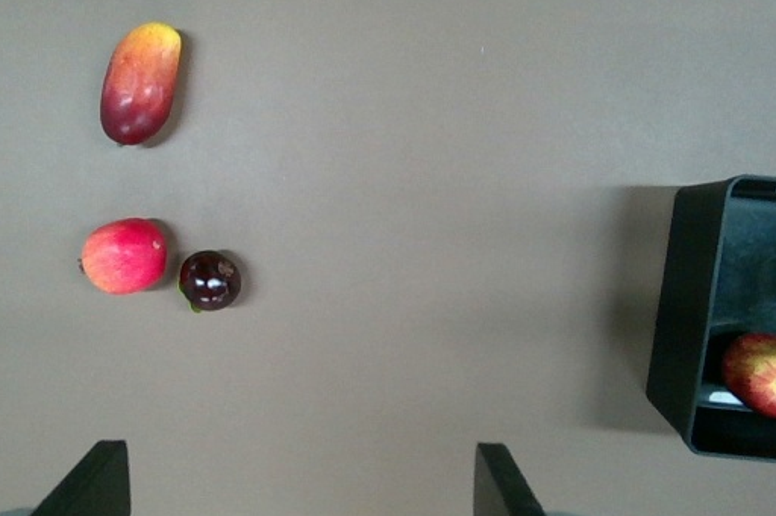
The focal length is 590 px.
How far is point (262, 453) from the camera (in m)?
0.633
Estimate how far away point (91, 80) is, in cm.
59.9
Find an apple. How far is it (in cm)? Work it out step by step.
Position in the image: (772, 376)
Edges: (769, 335), (769, 416)
Apparent size = 416 - 335 = 81 px
True size ≈ 7.5 cm
Distance from the camera = focal length * true size / apparent size = 590 * 7.5 / 81 = 54.6 cm
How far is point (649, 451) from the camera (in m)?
0.606
